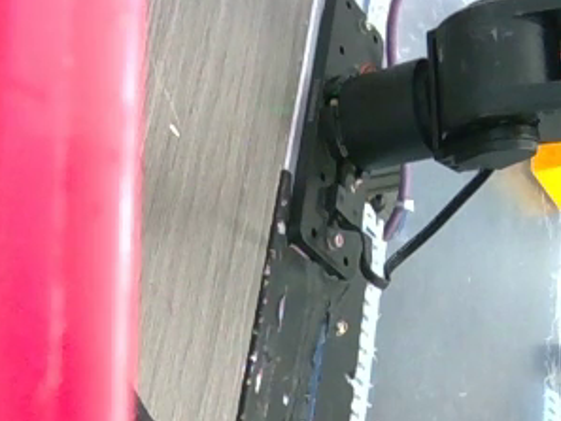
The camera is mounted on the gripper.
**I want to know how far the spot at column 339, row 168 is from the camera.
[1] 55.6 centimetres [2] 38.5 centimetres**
1

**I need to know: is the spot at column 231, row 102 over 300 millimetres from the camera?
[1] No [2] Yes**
2

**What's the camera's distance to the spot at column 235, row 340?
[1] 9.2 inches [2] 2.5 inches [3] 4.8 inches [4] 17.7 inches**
4

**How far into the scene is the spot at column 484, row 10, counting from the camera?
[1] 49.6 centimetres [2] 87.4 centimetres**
1

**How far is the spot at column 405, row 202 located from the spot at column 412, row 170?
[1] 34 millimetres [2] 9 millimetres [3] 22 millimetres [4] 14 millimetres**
1

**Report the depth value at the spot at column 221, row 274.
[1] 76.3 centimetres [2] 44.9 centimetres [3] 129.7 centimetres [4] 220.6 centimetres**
2

